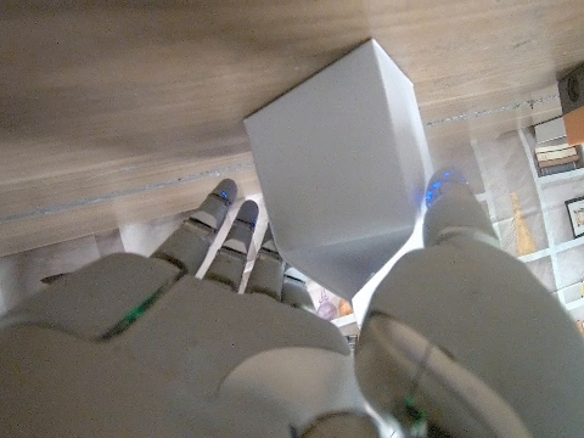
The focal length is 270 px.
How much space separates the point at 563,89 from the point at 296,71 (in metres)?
0.317

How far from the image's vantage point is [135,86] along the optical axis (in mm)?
104

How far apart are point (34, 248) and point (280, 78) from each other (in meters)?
0.540

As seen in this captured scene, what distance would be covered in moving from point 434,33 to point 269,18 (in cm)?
8.1

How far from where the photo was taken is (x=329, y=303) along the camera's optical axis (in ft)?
1.816

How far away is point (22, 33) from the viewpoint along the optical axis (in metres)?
0.071

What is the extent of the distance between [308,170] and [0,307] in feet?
1.959

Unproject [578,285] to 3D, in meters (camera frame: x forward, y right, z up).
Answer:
(0.681, 0.739, -0.159)

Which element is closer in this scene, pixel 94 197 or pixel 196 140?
pixel 196 140

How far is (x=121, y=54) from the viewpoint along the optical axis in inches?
3.39

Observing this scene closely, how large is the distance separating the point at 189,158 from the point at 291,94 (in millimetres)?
104

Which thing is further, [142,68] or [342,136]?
[342,136]

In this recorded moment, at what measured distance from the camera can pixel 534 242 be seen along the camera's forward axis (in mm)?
658

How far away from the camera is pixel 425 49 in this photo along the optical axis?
13.4 centimetres

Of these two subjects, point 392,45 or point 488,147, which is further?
point 488,147

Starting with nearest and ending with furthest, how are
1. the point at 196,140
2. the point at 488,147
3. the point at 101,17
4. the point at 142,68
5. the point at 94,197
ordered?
the point at 101,17 < the point at 142,68 < the point at 196,140 < the point at 94,197 < the point at 488,147

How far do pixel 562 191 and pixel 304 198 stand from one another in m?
0.917

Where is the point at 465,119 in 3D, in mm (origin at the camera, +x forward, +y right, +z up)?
(353, 225, 119)

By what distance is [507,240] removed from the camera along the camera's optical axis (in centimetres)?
64.1

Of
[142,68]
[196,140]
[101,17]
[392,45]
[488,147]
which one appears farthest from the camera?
[488,147]

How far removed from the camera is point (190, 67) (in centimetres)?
10.1

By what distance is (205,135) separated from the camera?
0.549ft

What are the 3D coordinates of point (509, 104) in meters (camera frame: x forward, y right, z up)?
(0.326, 0.261, 0.127)
